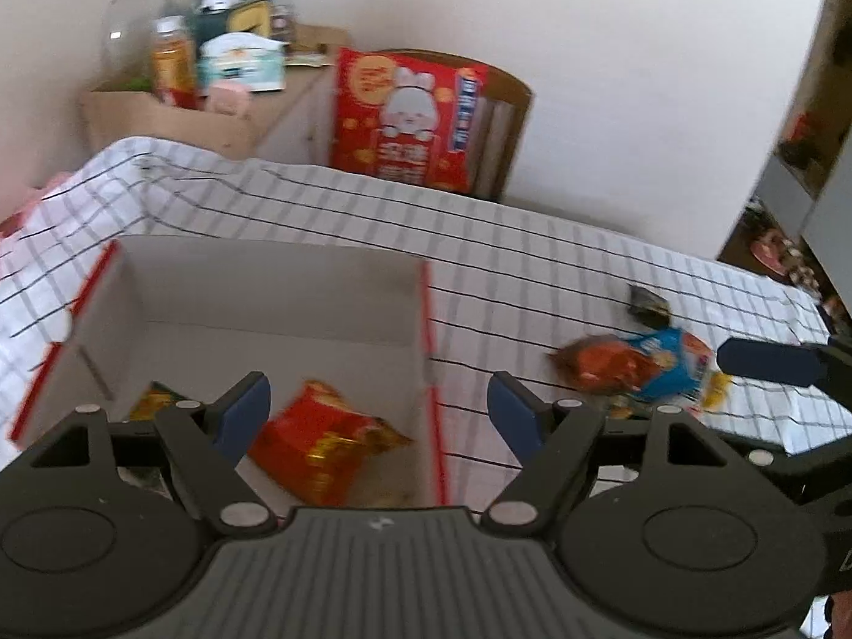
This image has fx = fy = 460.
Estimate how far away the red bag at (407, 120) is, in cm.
110.1
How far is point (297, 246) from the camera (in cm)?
36.5
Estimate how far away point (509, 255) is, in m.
0.543
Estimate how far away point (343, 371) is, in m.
0.404
